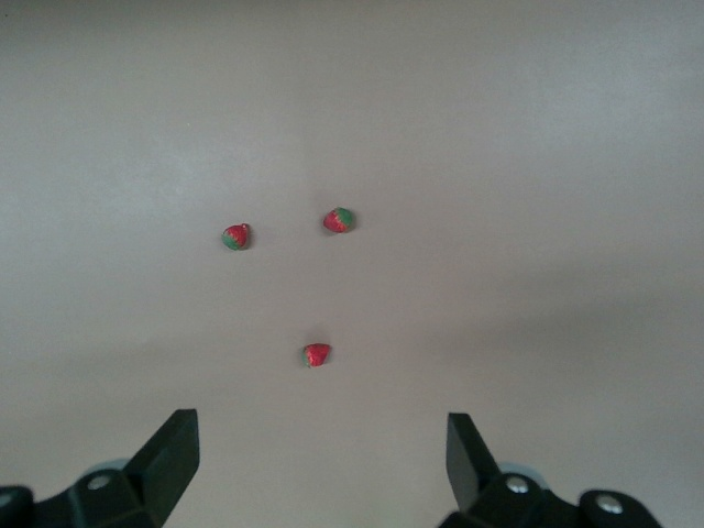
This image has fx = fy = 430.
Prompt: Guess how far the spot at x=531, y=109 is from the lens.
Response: about 543 mm

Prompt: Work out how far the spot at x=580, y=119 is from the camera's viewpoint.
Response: about 543 mm

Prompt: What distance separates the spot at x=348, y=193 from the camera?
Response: about 567 mm

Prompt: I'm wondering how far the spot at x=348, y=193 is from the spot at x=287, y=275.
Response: about 139 mm

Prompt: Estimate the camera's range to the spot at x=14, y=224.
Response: about 585 mm

